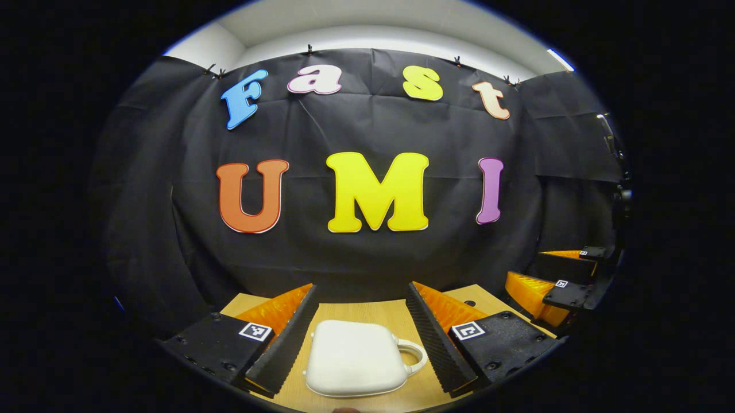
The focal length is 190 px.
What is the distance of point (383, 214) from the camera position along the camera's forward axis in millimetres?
556

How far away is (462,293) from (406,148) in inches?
27.35

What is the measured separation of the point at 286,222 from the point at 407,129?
519mm

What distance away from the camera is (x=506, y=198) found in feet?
1.919

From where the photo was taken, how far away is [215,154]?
492mm

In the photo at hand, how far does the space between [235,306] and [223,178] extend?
1.945 feet

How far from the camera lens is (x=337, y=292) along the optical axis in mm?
561

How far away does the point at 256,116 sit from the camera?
49.0cm

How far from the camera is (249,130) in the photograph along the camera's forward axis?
0.495 meters

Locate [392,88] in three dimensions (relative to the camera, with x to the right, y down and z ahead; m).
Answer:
(0.094, -0.499, 0.522)

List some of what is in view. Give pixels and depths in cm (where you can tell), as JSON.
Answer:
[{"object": "small white suitcase", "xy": [353, 358]}, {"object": "wooden table", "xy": [367, 312], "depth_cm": 58.9}]

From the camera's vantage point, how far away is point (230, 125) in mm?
481

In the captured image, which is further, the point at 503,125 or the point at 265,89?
the point at 503,125

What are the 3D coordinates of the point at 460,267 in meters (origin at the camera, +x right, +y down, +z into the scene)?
(0.360, 0.256, 0.603)

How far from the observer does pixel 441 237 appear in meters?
0.574

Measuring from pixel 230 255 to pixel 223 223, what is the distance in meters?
0.139
